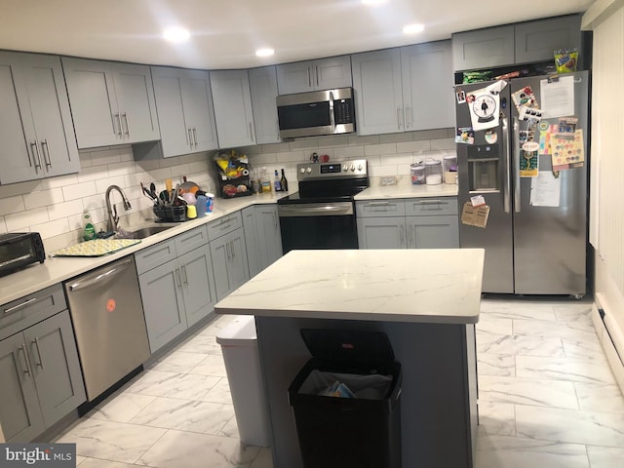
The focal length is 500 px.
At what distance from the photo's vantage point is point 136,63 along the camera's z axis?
3.84 m

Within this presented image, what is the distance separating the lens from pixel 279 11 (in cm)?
273

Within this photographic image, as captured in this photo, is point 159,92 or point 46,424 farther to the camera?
point 159,92

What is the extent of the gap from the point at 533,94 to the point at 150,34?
2.61 metres

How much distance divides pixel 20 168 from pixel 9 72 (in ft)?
1.76

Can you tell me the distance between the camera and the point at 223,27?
119 inches

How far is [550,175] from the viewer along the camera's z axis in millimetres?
3693

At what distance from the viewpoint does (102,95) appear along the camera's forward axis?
3.52m

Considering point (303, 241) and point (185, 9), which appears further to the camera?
point (303, 241)

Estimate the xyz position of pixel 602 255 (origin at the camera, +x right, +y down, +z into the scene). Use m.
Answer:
(1.81, 0.14, 3.14)

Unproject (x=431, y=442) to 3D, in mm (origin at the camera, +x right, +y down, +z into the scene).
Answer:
(475, 827, 2006)

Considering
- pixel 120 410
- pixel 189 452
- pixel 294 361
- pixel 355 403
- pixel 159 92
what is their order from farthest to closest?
pixel 159 92
pixel 120 410
pixel 189 452
pixel 294 361
pixel 355 403

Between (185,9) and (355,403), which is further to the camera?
(185,9)

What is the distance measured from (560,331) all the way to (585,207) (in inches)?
37.2

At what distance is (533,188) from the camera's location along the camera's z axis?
3750 mm

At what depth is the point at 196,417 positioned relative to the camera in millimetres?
2875

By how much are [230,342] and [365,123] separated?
279cm

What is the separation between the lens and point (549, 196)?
373cm

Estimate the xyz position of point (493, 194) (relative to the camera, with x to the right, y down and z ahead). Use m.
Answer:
(1.39, -0.30, 3.87)

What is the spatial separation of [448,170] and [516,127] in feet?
3.17

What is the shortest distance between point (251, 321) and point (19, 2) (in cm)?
172

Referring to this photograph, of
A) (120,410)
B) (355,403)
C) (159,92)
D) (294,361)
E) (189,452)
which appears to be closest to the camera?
(355,403)

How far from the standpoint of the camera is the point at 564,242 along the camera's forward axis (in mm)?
3795
